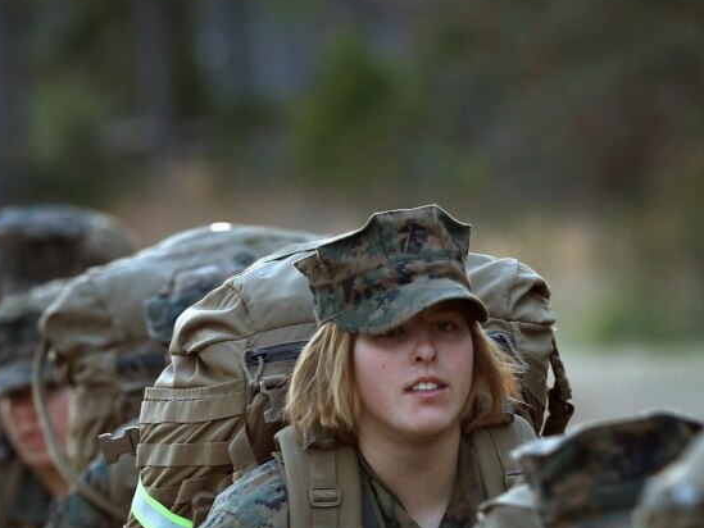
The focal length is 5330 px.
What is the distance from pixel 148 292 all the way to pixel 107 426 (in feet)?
1.09

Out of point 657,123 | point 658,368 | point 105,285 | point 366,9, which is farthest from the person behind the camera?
point 366,9

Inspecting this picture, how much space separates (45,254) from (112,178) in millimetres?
57706

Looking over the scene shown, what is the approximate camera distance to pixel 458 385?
30.0ft

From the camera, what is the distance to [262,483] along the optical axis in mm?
9374

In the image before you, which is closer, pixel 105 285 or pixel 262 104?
pixel 105 285

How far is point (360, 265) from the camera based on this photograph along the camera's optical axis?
29.6ft

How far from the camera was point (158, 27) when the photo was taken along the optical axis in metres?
75.3

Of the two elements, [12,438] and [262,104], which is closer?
[12,438]

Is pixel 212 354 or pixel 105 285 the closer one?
pixel 212 354

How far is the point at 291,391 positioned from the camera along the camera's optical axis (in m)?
9.40

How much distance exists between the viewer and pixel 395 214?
919cm

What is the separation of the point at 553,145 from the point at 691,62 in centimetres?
304

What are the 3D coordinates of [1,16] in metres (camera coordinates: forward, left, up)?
(66.16, 4.35, 3.08)

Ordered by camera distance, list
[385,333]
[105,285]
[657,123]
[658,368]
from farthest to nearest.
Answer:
[657,123]
[658,368]
[105,285]
[385,333]

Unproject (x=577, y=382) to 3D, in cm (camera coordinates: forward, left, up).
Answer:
(3671, -155, -82)

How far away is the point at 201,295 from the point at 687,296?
28881 millimetres

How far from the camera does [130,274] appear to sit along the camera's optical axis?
12.7 m

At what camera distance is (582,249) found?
45.8 meters

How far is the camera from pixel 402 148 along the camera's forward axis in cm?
5701

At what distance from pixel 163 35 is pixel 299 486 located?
66.5 meters

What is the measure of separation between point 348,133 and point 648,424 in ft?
161

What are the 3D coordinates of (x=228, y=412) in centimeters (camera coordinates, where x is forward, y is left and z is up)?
(1007, 23, -28)
